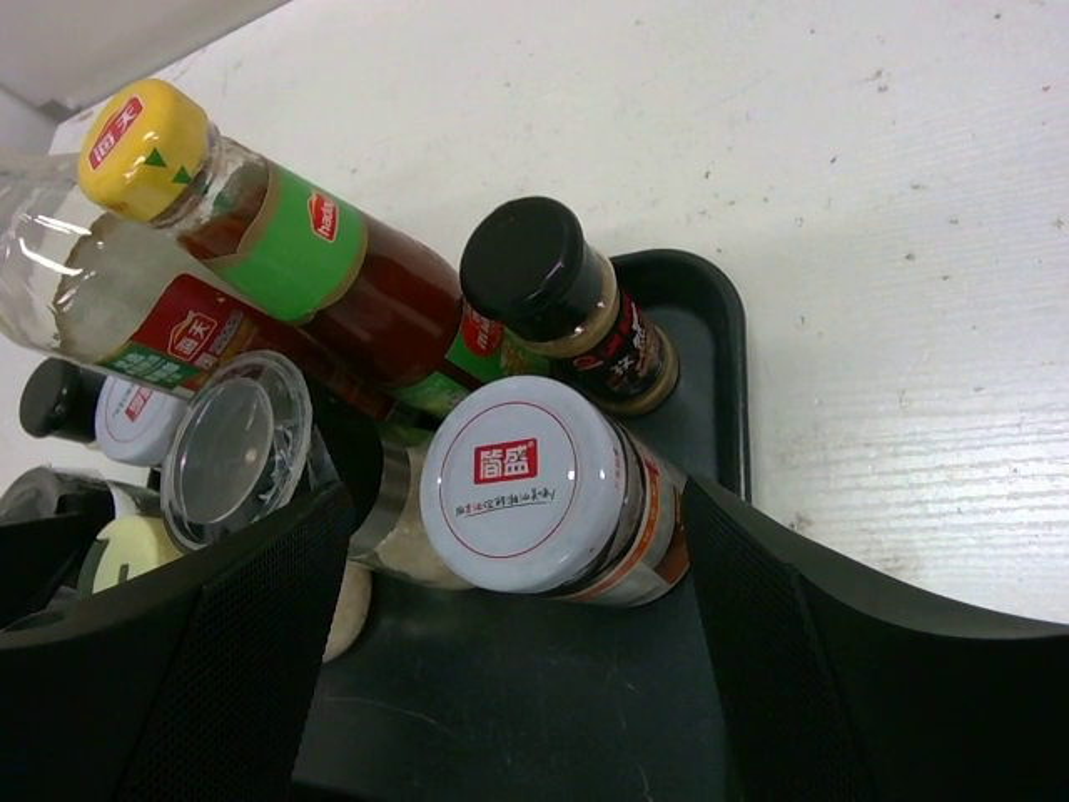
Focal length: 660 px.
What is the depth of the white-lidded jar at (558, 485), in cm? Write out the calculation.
Real size ≈ 5.6 cm
Endpoints: (546, 594), (570, 388)
Size in pixels = √((570 - 546)² + (594 - 388)²) = 207 px
Distance from the camera = focal length · real size / size in pixels = 660 · 5.6 / 207 = 17.9 cm
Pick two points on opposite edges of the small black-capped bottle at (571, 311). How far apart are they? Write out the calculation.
Real size ≈ 3.7 cm
Endpoints: (533, 350), (614, 270)
Size in pixels = √((614 - 533)² + (350 - 270)²) = 114 px
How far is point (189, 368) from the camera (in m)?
0.21
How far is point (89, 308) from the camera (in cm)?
18.5
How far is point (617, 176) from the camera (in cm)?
32.0
